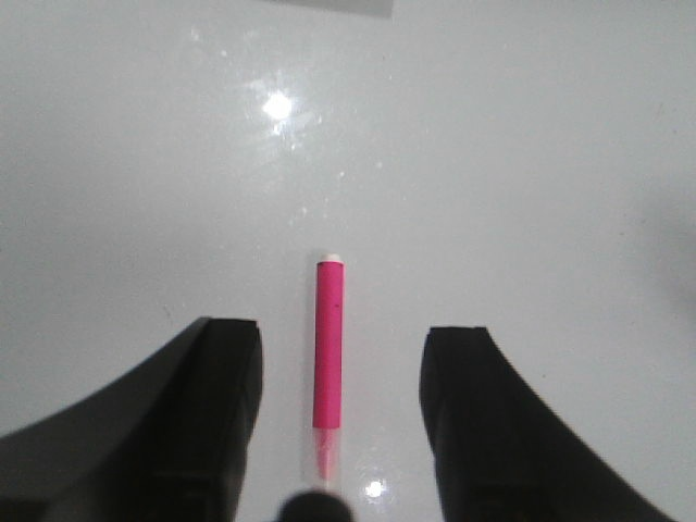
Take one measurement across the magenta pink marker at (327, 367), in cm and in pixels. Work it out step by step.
Actual span ≈ 12.7 cm
Edge pixels: (325, 483), (330, 255)
Apparent span = √((330 − 325)² + (483 − 255)²) = 228 px
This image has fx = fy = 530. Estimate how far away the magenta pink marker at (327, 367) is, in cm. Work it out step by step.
Distance = focal length × actual span ÷ apparent span = 530 × 12.7 ÷ 228 = 29.5 cm
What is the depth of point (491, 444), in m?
0.080
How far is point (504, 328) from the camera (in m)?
0.319
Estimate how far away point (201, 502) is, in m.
0.075
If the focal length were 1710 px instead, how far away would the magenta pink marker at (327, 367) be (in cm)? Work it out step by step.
Distance = focal length × actual span ÷ apparent span = 1710 × 12.7 ÷ 228 = 95.2 cm
